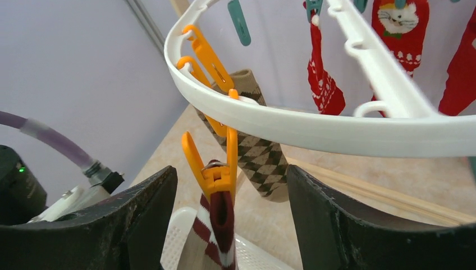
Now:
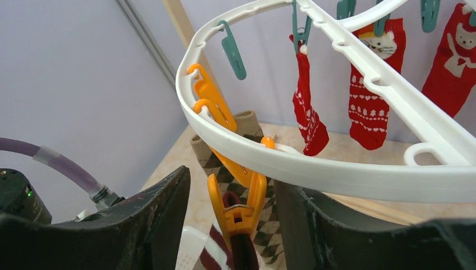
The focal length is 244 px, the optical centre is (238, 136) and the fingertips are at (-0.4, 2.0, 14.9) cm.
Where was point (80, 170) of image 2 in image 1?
[71, 144]
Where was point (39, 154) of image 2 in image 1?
[26, 127]
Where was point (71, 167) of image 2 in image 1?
[60, 141]
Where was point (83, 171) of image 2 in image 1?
[74, 146]
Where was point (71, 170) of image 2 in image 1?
[61, 144]
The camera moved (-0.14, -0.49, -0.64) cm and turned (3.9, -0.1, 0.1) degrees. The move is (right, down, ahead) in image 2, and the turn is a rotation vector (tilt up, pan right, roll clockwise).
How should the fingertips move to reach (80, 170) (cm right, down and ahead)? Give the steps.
Match in image 1: (71, 144)
Lens distortion: small
With the camera's turn undone = (71, 144) rotated by (-3.9, 0.1, -0.1) degrees = (71, 161)
Disparity in x = 71 - 80 = -9 px, too small to triangulate
Depth by eye ≈ 15.5 cm
Right of the camera ≈ -10.2 cm
Down from the camera ≈ 2.2 cm
From the fingertips = (right, down, depth) - fingertips = (-10.2, 2.2, 15.5) - (-0.4, 2.0, 14.9) = (-9.8, 0.2, 0.6) cm
Between the fingers? no
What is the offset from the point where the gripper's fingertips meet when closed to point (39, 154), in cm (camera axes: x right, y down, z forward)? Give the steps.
Match in image 1: (26, 127)
Lens distortion: small
With the camera's turn undone = (26, 127) rotated by (-3.9, 0.1, -0.1) degrees = (27, 144)
Disparity in x = 27 - 39 = -12 px
Pixels from centre = 27 - 238 = -211 px
Depth = (focal length * move right - pixels from centre * move ahead) / disparity = (244 * (-0.14) - (-211) * (-0.64)) / (-12) = (-34.16 - 135.04) / (-12) = -169.2 / (-12) = 14.1 cm
Right of the camera ≈ -11.7 cm
Down from the camera ≈ 1.1 cm
From the fingertips = (right, down, depth) - fingertips = (-11.7, 1.1, 14.1) - (-0.4, 2.0, 14.9) = (-11.3, -0.9, -0.8) cm
Between the fingers? no
